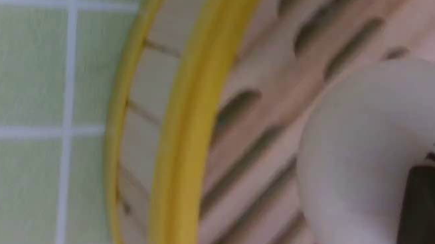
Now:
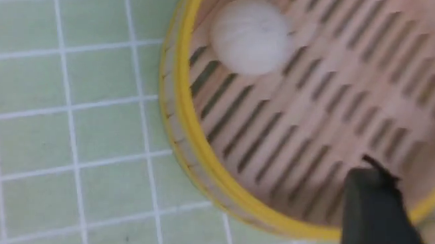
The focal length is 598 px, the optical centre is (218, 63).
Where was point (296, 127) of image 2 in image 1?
hidden
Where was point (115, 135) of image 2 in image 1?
out of view
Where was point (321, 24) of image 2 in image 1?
out of view
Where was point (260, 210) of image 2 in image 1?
out of view
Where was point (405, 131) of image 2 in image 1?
out of view
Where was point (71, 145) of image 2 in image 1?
out of view
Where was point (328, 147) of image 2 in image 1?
out of view
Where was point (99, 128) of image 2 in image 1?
out of view
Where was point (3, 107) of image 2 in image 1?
out of view
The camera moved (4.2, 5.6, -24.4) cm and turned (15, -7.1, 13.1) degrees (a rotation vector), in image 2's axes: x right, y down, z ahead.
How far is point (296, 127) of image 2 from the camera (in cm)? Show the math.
In image 1: hidden, so can't triangulate
Depth by eye ≈ 43.4 cm
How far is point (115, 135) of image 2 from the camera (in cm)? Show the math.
In image 1: out of view, so can't triangulate
Depth by eye ≈ 42.3 cm
